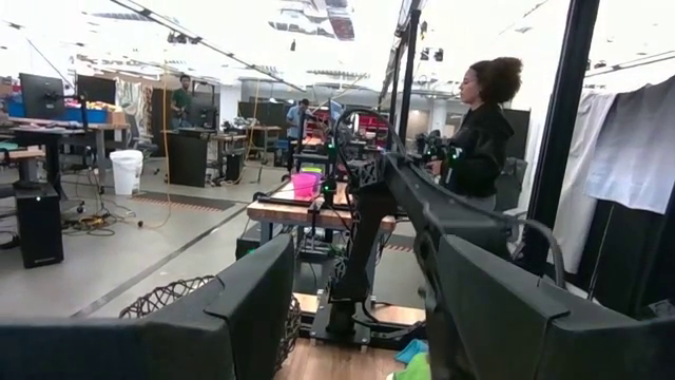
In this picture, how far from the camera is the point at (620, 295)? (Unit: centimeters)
253.7 centimeters

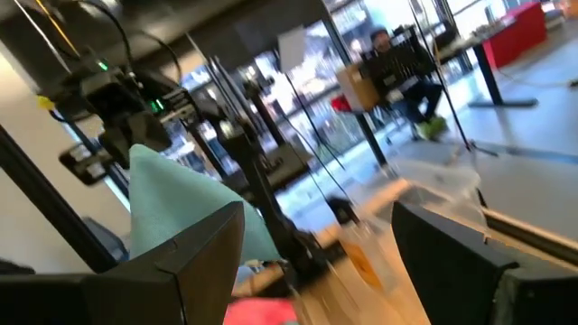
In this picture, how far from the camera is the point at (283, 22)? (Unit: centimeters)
347.2 centimeters

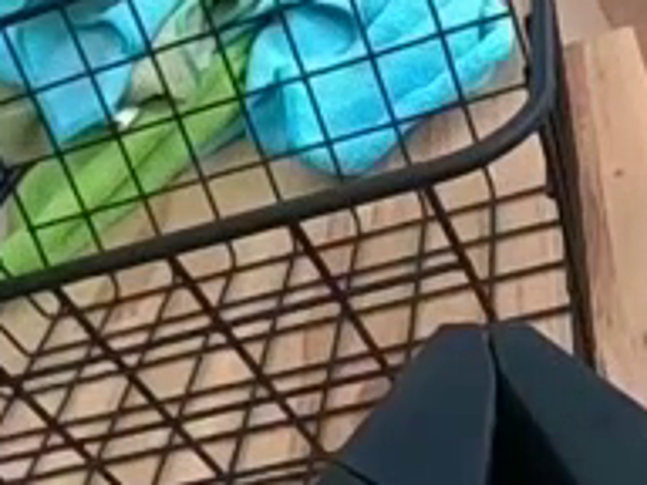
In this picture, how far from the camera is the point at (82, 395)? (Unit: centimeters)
43.1 centimeters

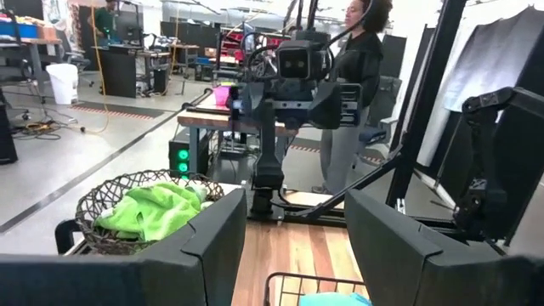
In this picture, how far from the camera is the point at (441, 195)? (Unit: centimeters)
312.2 centimeters

